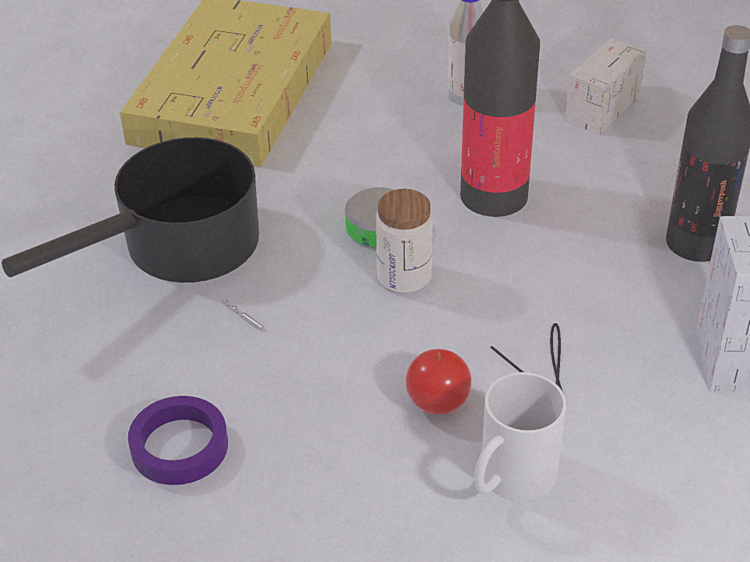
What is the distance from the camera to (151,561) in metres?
1.280

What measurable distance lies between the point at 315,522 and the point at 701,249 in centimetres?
59.8

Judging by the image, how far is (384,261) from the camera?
1528mm

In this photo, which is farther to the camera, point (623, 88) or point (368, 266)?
point (623, 88)

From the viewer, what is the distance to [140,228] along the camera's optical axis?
1534 millimetres

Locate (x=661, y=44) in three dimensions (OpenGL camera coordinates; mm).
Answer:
(428, 353, -1944)

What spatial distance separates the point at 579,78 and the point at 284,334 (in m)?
0.559

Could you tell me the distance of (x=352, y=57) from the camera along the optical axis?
1.934 metres

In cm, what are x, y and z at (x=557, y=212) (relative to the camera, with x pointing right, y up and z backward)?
(23.3, 8.7, -166.2)

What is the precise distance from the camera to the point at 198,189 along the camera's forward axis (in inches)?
66.35

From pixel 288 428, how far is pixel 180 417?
11.9 cm

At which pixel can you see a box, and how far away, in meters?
(605, 86), 1.732 meters

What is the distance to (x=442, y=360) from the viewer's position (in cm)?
138.3

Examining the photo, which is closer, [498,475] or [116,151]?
[498,475]

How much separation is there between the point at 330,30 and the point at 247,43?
0.466 feet

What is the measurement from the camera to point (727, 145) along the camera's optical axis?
1468 millimetres

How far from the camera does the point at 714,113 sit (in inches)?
57.36
